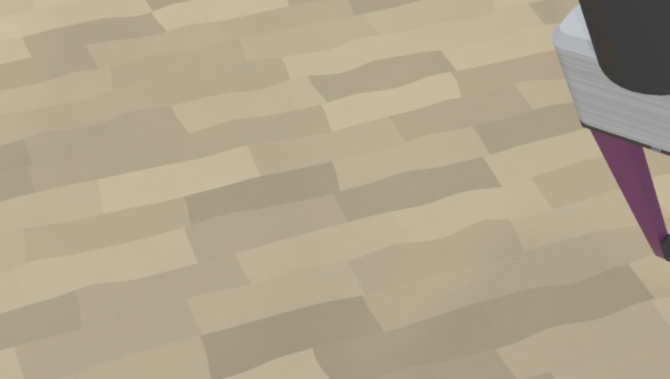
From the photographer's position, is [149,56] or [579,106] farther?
[149,56]

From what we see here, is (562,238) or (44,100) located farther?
(44,100)

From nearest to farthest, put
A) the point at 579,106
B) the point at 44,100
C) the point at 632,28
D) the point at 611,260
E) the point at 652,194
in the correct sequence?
1. the point at 632,28
2. the point at 579,106
3. the point at 652,194
4. the point at 611,260
5. the point at 44,100

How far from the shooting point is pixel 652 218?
59.1cm

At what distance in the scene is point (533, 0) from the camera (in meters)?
1.000

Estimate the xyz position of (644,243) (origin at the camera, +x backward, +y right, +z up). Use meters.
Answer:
(-0.787, 0.206, -0.036)

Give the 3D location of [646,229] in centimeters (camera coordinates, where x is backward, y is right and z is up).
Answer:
(-60.2, 15.9, -2.0)

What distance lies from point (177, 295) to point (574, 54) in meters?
0.341

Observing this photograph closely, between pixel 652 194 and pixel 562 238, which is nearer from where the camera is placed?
pixel 652 194

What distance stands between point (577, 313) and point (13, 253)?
36.8 centimetres

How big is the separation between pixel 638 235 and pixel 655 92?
0.349 meters

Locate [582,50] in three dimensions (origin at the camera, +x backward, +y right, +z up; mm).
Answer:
(-504, 105, 59)

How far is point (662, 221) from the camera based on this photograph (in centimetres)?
59.8

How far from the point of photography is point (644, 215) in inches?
23.34

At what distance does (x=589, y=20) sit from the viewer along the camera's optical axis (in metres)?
0.458

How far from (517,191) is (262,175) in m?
0.179

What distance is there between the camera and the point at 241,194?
82.2 centimetres

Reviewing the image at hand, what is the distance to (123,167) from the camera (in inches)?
33.17

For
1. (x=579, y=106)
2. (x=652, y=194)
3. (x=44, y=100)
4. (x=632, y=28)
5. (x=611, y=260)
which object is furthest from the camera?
(x=44, y=100)

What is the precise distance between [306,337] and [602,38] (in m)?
0.332

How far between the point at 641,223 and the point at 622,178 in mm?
33

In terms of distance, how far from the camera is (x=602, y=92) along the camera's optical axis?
1.690 feet

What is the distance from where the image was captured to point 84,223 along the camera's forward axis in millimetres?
800
